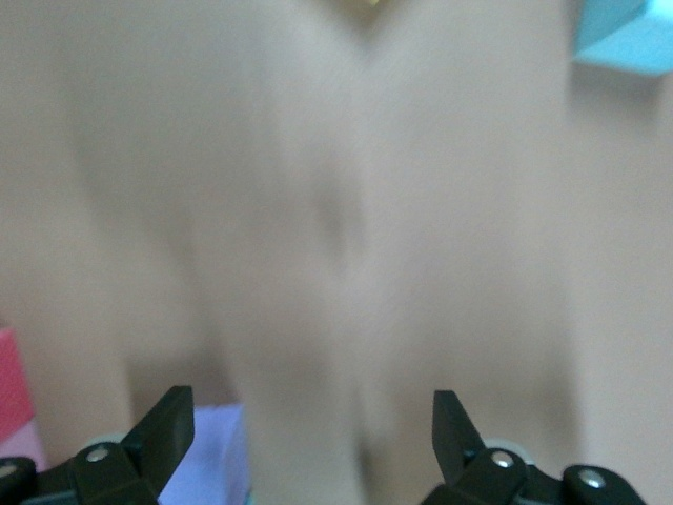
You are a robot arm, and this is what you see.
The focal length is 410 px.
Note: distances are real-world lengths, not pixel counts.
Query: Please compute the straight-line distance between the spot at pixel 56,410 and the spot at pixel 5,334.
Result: 5.8 centimetres.
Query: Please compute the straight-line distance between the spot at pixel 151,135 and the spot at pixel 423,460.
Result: 28.0 centimetres.
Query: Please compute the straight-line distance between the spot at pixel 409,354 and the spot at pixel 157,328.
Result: 16.6 centimetres.
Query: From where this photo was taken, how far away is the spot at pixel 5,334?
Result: 25.3 centimetres.
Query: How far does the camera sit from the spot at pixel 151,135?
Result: 24.7 centimetres.
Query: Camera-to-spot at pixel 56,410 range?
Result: 26.3 centimetres.
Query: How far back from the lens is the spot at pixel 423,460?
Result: 28.4 centimetres.
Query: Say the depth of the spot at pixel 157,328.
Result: 26.1 centimetres.
